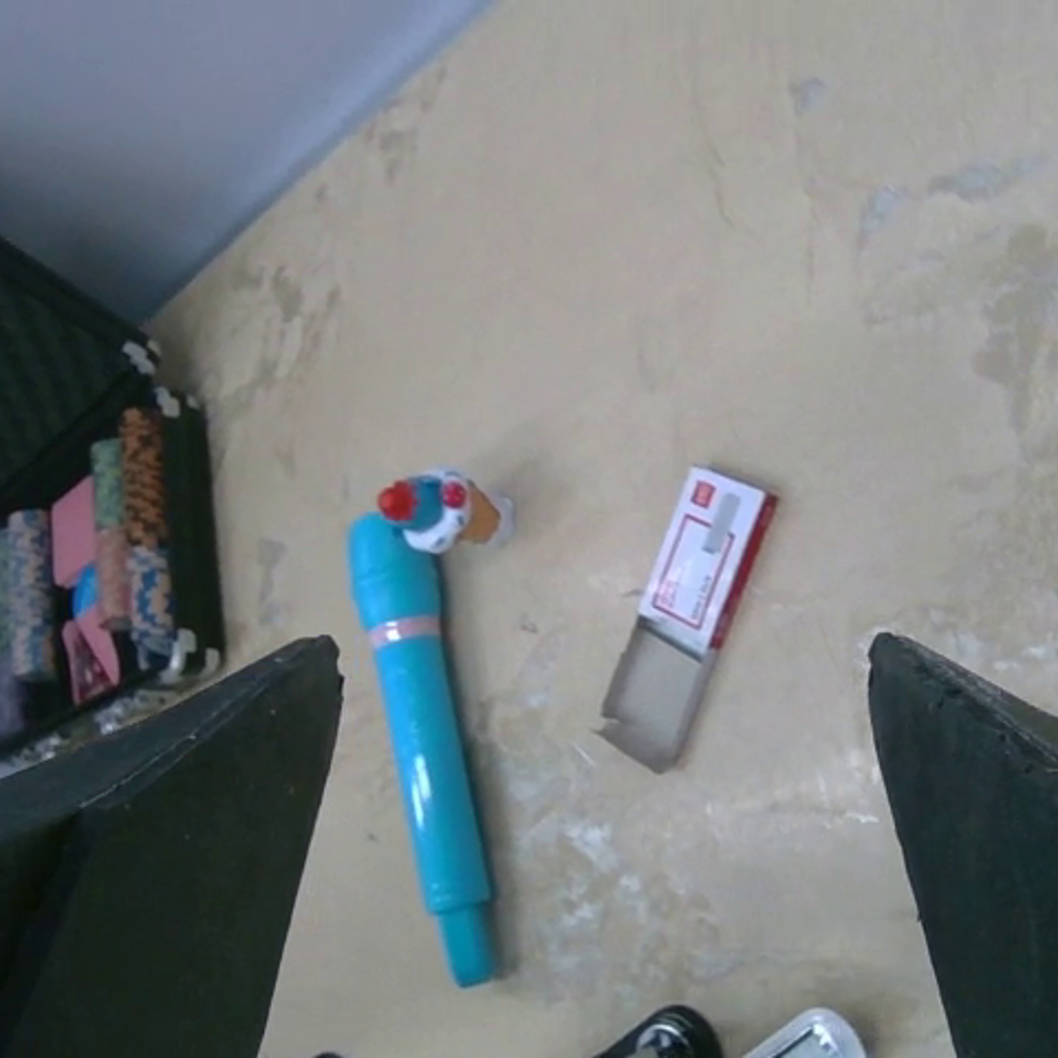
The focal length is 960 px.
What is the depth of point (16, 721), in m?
0.745
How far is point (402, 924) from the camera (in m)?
0.501
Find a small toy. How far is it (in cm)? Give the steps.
Pixel: (435, 505)
Endpoints: (439, 471), (452, 544)
Span in the image = sqrt((452 - 439)^2 + (544 - 471)^2) = 74 px
Actual span ≈ 3.5 cm
Distance from the camera = focal length * actual span / span in the image = 960 * 3.5 / 74 = 45.4 cm
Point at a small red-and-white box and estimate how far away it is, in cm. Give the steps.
Pixel: (721, 516)
Endpoints: (631, 754), (736, 480)
Span in the image = sqrt((736 - 631)^2 + (754 - 480)^2) = 293 px
Actual span ≈ 12.8 cm
Distance from the camera = focal length * actual span / span in the image = 960 * 12.8 / 293 = 41.9 cm
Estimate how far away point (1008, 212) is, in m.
0.350
